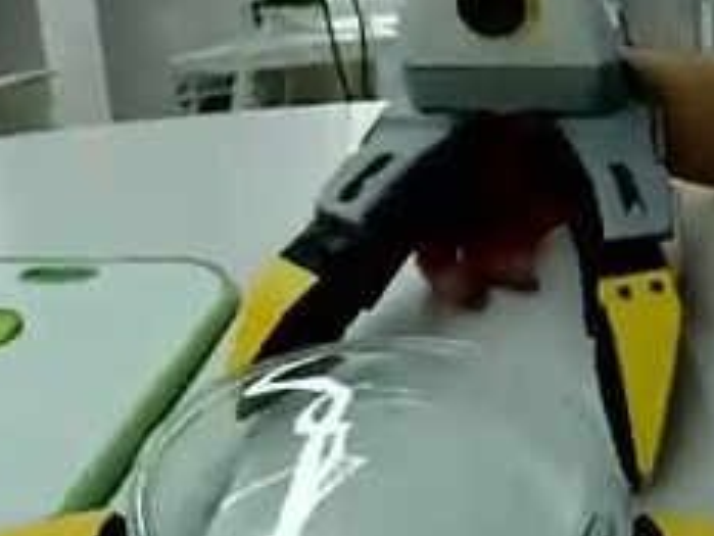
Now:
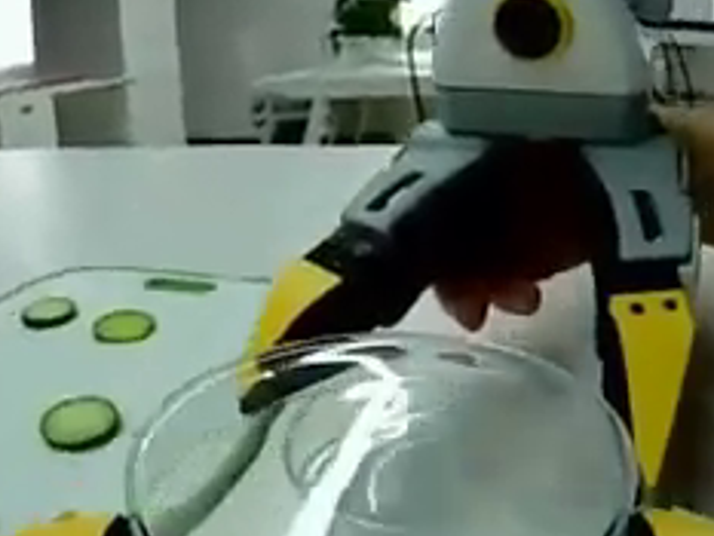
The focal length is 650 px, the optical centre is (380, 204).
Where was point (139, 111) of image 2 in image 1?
[62, 100]
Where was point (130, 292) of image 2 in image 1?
[2, 287]
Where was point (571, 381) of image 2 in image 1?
[550, 373]
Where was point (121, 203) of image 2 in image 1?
[16, 189]
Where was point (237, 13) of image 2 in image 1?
out of view
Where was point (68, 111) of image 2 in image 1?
out of view
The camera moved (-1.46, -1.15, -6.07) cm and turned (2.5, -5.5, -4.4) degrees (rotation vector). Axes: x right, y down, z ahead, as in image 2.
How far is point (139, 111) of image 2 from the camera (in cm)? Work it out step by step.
In image 1: (62, 100)
Lens distortion: too large to triangulate
Depth ≈ 415.5 cm
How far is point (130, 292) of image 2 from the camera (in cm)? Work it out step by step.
In image 1: (2, 287)
Lens distortion: too large to triangulate
Depth ≈ 35.3 cm
